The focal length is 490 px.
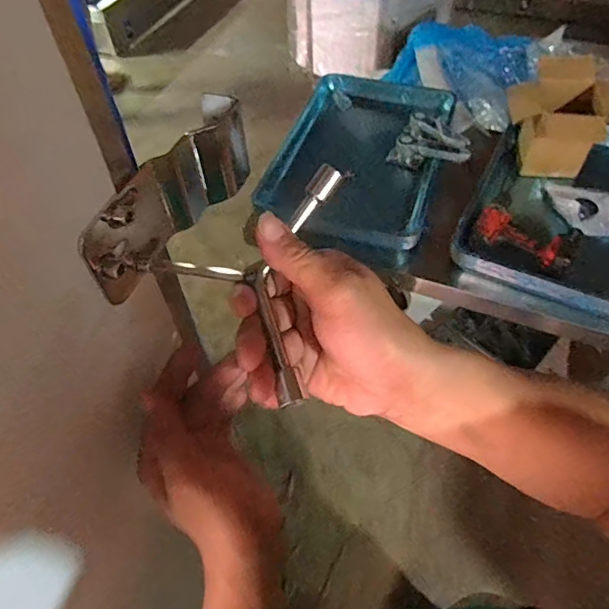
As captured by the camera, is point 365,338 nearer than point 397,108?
Yes

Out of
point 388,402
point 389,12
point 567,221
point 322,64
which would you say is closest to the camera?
point 388,402

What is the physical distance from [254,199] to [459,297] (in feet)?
1.691

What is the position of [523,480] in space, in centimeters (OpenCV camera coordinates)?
(15.3, 12.3, 34.3)

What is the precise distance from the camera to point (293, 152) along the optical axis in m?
1.267

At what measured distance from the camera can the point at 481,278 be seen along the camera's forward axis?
3.379 feet

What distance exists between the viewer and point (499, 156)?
1.170m

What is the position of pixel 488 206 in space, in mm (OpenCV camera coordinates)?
(396, -210, 1056)

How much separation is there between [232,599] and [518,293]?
88.9cm

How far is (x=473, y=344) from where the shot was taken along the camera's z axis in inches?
62.33

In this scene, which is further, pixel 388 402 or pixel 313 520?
pixel 313 520

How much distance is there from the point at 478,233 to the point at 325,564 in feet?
3.004

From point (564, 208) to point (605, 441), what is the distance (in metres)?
0.897

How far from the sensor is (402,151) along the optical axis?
1.213 metres

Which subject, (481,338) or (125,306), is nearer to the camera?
(125,306)

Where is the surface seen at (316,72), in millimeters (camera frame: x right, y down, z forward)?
(63, -1209, 2561)

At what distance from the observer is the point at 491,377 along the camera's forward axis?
0.295m

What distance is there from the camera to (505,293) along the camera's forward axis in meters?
1.026

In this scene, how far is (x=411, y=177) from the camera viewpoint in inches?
48.07

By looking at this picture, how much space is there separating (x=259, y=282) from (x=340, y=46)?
7.966 feet

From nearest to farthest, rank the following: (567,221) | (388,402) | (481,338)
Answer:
(388,402)
(567,221)
(481,338)

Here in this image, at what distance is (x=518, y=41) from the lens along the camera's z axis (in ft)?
5.561

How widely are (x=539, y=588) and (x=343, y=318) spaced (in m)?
1.403
